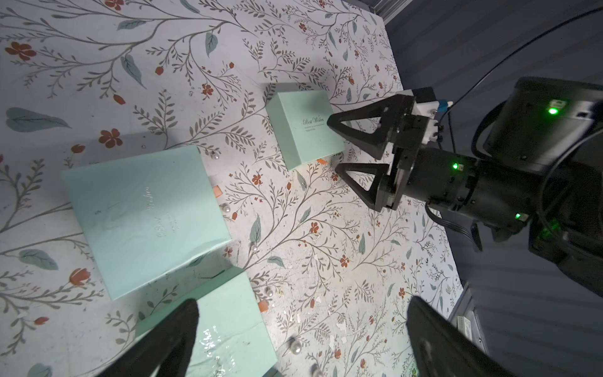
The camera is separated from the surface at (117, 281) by 15.2 cm.
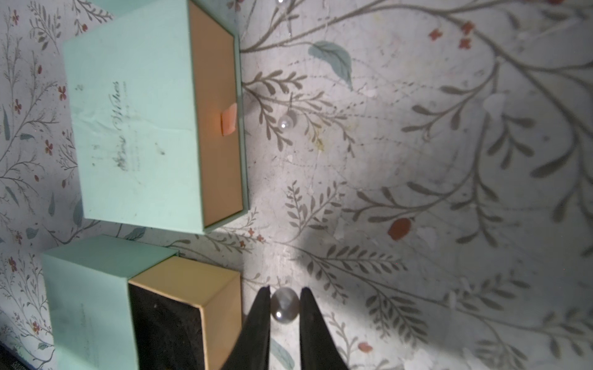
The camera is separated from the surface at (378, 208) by 9.6 cm.
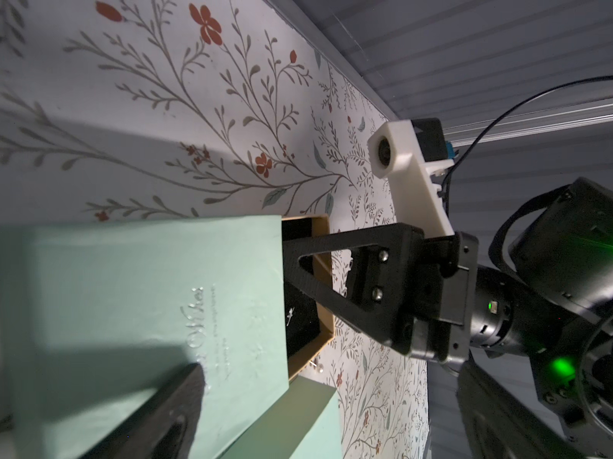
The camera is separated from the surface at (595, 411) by 13.3 cm.
